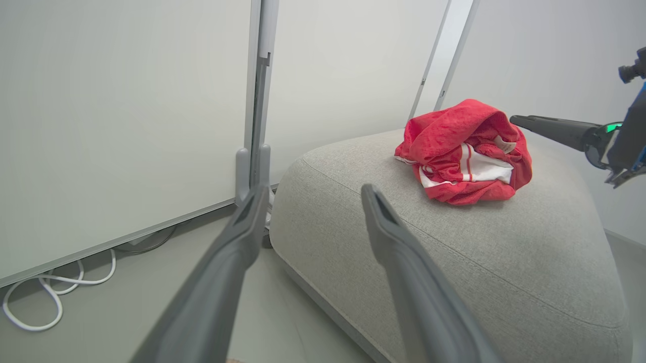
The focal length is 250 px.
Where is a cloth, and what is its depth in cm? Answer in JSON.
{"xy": [463, 147], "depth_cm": 36.4}
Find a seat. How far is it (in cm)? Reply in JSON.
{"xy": [519, 250], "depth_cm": 29.8}
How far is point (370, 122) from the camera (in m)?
1.168
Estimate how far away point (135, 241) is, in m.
0.625
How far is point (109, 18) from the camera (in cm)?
38.4
